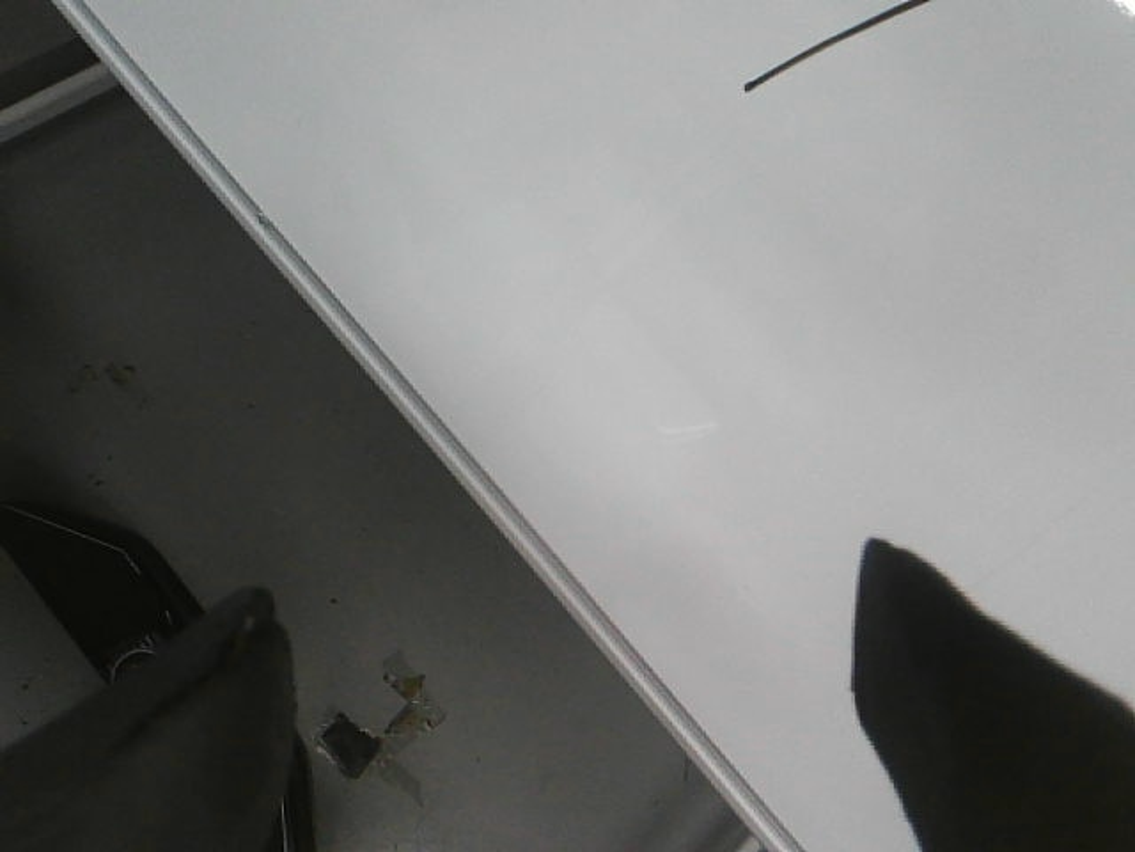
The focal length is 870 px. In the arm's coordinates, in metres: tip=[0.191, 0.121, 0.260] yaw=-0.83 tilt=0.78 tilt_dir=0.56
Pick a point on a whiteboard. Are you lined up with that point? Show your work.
Whiteboard: at (745, 355)
Where the gripper would land if lowered straight down: (433, 767)
Error right in the picture: about 0.102 m
Error up in the picture: about 0.137 m
Picture right, in the arm's axes = (cos(yaw), sin(yaw)) = (cos(-0.83), sin(-0.83)) = (0.675, -0.738)
Picture up, in the arm's axes = (-sin(yaw), cos(yaw)) = (0.738, 0.675)
Move = error right * picture right + error up * picture up = 0.102 * (0.675, -0.738) + 0.137 * (0.738, 0.675) = (0.170, 0.017) m
Target = tip + move = (0.191, 0.121) + (0.170, 0.017) = (0.361, 0.138) m
Length of the move = sqrt(0.170^2 + 0.017^2) = 0.171 m
Lined up (within 0.02 m)? 0.171 >= 0.02, so no
